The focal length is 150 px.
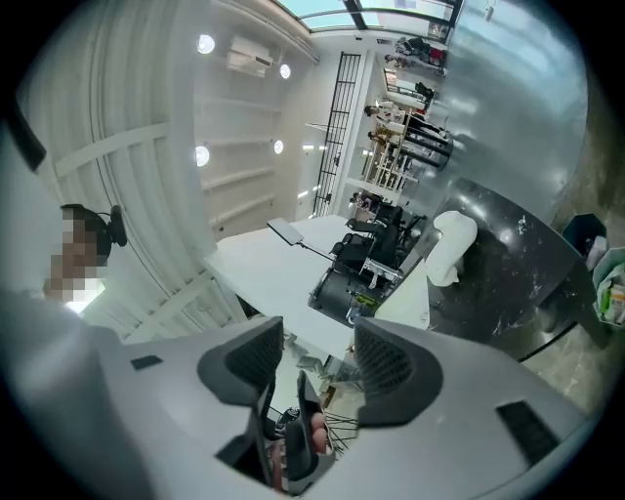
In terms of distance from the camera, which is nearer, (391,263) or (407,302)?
(407,302)

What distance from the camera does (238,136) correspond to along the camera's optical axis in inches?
144.17

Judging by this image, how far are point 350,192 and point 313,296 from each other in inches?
196.68

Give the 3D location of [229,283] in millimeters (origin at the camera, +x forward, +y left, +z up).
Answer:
(1598, 1008, -443)

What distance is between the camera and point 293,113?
4.295 metres

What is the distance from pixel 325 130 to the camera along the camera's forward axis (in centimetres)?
479.1

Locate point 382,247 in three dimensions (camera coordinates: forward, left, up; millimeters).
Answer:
(1914, -946, -12)

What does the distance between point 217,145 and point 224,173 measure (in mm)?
916

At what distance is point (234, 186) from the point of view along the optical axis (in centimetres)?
456.7

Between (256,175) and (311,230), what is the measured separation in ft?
10.836

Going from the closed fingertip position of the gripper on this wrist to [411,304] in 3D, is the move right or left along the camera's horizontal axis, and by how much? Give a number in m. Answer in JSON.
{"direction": "right", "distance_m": 0.336}

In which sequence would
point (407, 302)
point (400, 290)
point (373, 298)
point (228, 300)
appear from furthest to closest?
point (228, 300) → point (373, 298) → point (400, 290) → point (407, 302)

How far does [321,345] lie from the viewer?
4.125 ft

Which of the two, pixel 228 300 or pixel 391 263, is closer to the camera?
pixel 391 263

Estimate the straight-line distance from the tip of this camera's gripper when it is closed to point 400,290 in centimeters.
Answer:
63.3

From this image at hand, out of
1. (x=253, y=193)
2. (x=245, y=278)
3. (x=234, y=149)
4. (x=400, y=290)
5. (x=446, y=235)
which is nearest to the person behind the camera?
(x=446, y=235)

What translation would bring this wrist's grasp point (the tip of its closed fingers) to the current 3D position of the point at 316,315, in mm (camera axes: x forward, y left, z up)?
(1272, -42, -632)

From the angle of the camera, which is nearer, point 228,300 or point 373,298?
point 373,298

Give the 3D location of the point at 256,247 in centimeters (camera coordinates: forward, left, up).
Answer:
(303.9, 122.0, -1.8)

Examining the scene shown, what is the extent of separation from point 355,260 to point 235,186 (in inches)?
188.24

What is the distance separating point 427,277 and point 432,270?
165 millimetres

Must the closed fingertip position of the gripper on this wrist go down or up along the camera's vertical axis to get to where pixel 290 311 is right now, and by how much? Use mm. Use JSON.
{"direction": "down", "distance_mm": 585}

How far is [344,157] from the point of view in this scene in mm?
4980

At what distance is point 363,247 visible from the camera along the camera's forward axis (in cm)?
227.1

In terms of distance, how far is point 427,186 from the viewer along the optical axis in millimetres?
2373

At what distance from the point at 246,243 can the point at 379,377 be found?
11.471 feet

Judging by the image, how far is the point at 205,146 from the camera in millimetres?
3049
